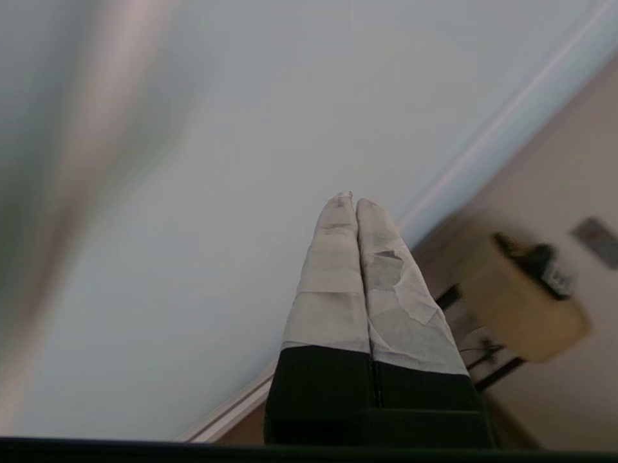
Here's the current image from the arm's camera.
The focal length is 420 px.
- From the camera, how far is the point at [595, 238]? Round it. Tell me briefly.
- Approximately 1.3 m.
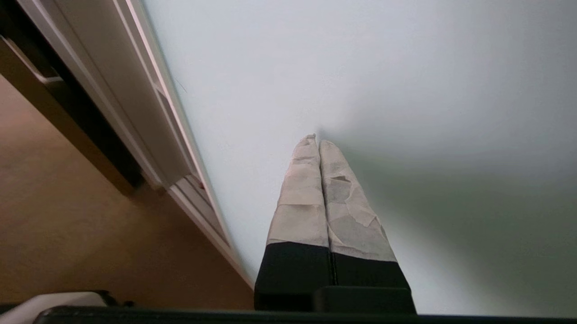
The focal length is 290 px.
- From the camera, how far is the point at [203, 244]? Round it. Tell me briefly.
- Approximately 1.0 m.
